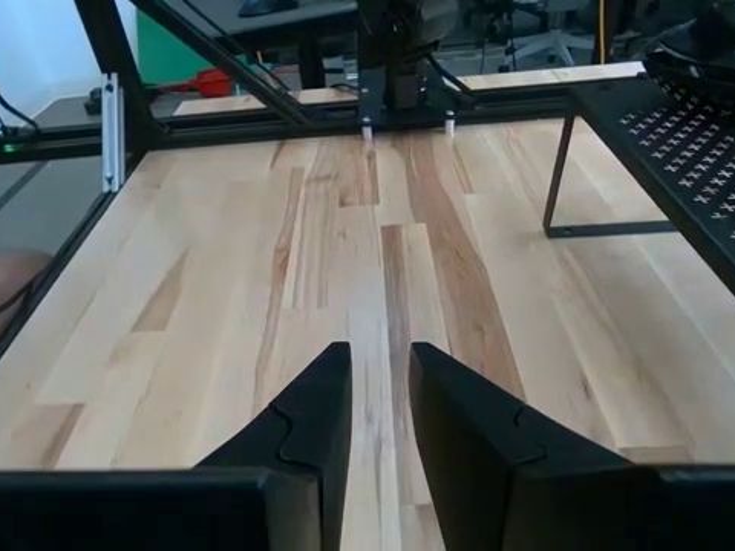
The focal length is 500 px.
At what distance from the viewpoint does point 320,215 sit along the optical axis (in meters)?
0.520

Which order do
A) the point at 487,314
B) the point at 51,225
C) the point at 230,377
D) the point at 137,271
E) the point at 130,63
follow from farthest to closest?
the point at 130,63, the point at 51,225, the point at 137,271, the point at 487,314, the point at 230,377

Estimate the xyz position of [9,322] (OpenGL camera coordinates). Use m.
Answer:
(-0.313, -0.041, -0.413)

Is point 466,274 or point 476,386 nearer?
point 476,386

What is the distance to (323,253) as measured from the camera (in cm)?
46.7

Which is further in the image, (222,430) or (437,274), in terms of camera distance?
(437,274)

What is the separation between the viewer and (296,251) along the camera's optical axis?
0.472 metres

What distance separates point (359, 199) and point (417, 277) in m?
0.144

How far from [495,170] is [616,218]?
0.140 m

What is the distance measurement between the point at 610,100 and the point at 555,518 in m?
0.372

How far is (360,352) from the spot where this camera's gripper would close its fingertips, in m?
0.264

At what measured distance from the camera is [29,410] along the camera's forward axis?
343mm

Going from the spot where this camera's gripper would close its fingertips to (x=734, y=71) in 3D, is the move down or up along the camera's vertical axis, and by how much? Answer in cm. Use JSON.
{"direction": "up", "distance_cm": 13.8}

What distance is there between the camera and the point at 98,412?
0.339 metres

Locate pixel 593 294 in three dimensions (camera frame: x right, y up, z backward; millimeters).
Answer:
(178, -15, -403)

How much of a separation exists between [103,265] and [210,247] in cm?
10.7

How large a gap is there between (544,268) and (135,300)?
358mm

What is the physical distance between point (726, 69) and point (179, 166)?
56.6 cm

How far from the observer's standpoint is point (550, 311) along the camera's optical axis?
391mm

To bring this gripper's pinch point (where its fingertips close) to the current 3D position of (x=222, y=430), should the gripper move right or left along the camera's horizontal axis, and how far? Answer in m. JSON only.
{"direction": "left", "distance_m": 0.100}

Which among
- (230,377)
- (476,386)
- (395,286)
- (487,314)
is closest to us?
(476,386)

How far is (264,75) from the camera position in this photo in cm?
65.1

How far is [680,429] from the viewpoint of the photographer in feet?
1.010

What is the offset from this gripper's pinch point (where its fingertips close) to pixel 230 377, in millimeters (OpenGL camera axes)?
(-105, -56, -249)

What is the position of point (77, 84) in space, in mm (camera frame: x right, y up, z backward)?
(-2067, 1359, -3390)

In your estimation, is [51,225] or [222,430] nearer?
[222,430]

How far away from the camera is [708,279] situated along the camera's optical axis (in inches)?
16.03
